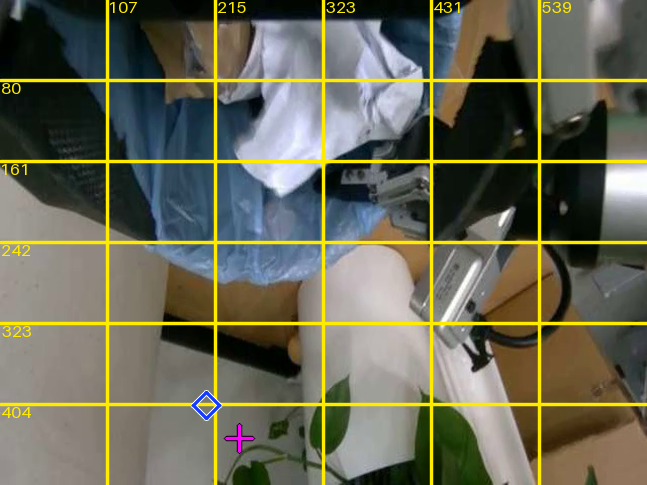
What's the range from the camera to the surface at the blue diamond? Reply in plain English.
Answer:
Relative to the camera, the surface at the blue diamond sits at a depth of 35.2 inches.
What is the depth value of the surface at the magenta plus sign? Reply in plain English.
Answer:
The distance from the camera to the surface at the magenta plus sign comes out to 36.5 inches.
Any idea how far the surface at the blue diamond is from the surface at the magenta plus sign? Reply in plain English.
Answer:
The surface at the magenta plus sign lies at a distance from the surface at the blue diamond of about 4.7 inches.
